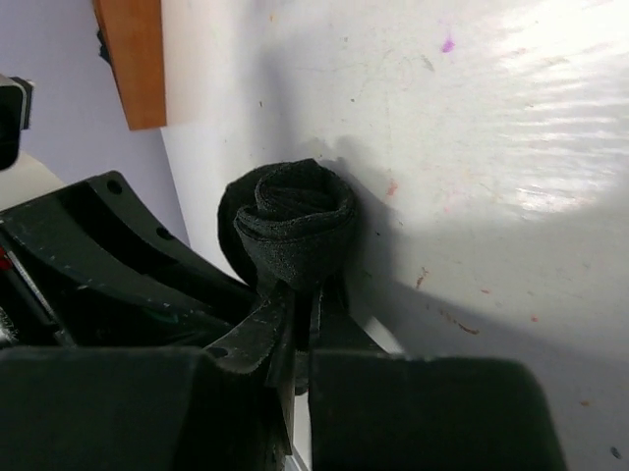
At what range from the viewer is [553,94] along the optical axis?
0.063m

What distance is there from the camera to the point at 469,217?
8.7 centimetres

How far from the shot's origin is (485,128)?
0.077 metres

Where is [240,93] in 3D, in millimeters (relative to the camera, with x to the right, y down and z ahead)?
(-44, -76, 208)

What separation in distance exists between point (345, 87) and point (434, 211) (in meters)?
0.049

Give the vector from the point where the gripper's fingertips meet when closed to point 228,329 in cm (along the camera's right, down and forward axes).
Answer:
(-3.3, 2.1, 0.8)

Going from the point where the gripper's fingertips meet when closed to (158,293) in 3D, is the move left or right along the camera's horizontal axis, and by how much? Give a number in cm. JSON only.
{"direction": "left", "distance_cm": 6.2}

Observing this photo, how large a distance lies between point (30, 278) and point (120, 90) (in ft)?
1.188

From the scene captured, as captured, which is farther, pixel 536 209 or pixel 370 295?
pixel 370 295

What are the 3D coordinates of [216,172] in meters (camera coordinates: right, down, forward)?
(-0.086, -0.050, 0.315)

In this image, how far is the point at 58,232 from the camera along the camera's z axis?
0.501ft

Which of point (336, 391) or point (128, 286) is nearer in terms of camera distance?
point (336, 391)

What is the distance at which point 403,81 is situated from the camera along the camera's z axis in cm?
9.4

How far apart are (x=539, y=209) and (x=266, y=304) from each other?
2.74 inches

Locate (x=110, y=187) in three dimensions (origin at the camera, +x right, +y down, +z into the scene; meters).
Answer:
(-0.103, -0.022, 0.186)

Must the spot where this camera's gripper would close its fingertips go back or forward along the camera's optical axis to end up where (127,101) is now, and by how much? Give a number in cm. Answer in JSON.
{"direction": "forward", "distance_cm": 30.8}

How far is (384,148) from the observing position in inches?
4.25

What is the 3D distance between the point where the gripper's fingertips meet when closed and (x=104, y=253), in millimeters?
87

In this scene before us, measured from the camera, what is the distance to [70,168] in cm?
60.8

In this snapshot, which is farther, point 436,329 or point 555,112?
point 436,329

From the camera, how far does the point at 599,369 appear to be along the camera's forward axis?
0.225 feet

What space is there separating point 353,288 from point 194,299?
0.068 m

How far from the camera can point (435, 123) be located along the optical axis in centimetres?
8.8

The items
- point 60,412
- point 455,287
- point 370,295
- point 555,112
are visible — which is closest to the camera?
point 60,412

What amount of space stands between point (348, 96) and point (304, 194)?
0.035 m

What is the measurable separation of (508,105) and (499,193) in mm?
17

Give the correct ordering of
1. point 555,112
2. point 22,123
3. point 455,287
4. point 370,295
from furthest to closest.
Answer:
point 22,123 → point 370,295 → point 455,287 → point 555,112
